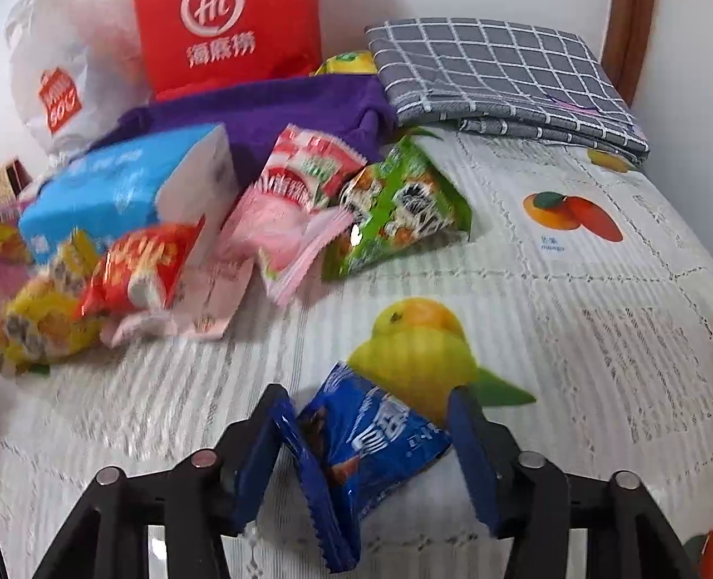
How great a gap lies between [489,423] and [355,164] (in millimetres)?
151

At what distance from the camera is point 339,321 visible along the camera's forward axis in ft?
0.498

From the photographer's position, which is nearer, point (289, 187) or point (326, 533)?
point (326, 533)

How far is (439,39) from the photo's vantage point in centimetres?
34.7

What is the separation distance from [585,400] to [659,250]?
162mm

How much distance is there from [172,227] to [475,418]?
5.76 inches

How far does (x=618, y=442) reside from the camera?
0.099m

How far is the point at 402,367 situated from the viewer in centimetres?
13.3

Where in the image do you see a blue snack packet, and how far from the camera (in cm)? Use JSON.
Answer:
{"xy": [368, 445], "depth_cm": 9.3}

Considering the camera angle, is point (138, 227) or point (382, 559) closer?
point (382, 559)

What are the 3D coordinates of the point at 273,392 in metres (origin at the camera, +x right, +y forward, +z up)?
(-0.027, 0.103, -0.033)

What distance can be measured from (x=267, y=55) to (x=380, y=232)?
334mm

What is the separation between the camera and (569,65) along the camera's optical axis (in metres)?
0.334

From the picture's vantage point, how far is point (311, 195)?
183mm

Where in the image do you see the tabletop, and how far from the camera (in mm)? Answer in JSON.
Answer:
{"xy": [613, 317], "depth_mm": 143}

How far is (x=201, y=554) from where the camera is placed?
0.043 m

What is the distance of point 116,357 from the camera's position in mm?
140

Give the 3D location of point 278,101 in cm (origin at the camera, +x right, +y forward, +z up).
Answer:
(-9.3, 35.6, 22.3)

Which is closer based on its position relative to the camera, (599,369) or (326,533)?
(326,533)
